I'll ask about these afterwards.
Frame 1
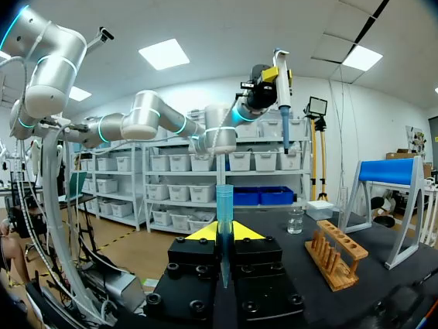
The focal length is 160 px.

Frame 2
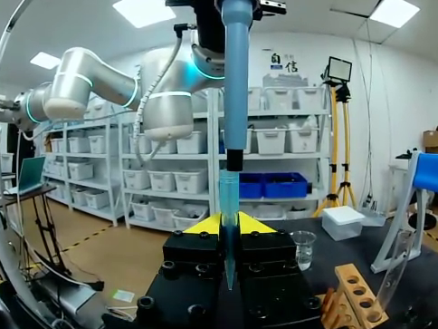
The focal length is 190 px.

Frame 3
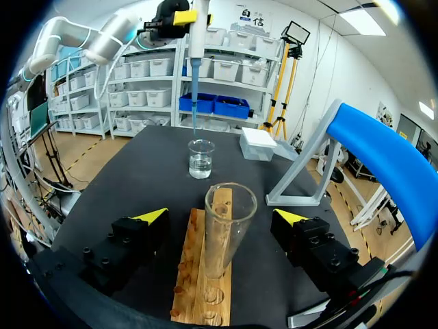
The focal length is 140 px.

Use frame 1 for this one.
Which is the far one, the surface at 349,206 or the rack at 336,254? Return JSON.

{"answer": "surface at 349,206"}

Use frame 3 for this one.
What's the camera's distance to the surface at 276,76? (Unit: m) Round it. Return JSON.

{"answer_m": 1.4}

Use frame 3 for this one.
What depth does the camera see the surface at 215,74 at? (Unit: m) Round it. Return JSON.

{"answer_m": 1.4}

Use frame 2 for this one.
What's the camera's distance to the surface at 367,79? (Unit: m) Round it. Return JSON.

{"answer_m": 1.9}

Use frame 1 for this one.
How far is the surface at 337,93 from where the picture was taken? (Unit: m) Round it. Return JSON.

{"answer_m": 2.2}

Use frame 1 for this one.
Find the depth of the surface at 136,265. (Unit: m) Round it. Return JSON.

{"answer_m": 1.3}

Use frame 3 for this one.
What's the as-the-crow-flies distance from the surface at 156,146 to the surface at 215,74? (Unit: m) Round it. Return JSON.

{"answer_m": 1.3}

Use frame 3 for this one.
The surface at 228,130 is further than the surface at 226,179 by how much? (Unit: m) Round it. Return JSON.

{"answer_m": 1.5}

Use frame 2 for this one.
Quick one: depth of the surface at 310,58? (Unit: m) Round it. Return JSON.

{"answer_m": 2.0}

